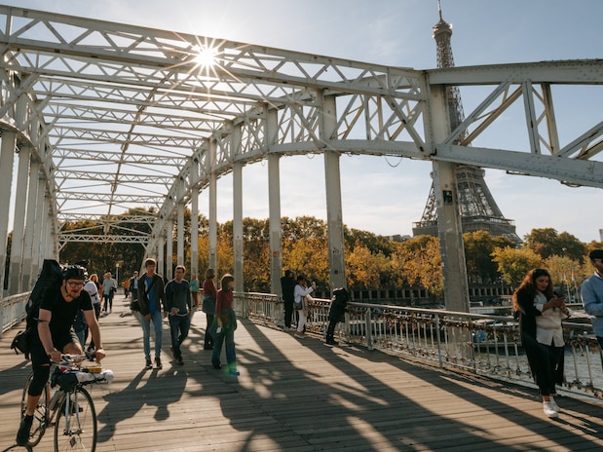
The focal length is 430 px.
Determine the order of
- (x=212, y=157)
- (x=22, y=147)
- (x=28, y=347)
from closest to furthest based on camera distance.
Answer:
(x=28, y=347), (x=22, y=147), (x=212, y=157)

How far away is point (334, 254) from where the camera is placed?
518 inches

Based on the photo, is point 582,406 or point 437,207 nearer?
point 582,406

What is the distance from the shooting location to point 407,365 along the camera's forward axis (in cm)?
862

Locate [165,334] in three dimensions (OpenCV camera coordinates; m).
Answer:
(-4.04, 3.21, 12.28)

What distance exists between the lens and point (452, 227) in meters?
11.4

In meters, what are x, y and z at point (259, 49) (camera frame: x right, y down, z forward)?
(-1.13, -4.54, 11.15)

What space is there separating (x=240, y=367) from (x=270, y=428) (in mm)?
3221

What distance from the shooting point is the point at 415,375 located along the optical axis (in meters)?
7.85

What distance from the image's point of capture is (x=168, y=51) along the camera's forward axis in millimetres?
9878

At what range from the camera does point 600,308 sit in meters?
5.36

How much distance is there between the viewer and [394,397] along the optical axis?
641cm

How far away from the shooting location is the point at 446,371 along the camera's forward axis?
8256mm

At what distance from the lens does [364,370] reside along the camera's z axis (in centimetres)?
808

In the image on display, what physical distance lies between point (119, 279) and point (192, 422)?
6477 centimetres

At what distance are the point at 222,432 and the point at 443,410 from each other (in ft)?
9.46

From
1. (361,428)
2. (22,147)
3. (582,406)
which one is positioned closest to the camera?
(361,428)

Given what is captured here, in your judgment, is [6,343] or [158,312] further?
[6,343]

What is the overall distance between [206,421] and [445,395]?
3.53 metres

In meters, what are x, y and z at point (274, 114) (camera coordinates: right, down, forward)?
(-1.13, -4.23, 16.56)

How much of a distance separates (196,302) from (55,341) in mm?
17788

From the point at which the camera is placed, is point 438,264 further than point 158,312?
Yes

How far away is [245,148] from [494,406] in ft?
46.0
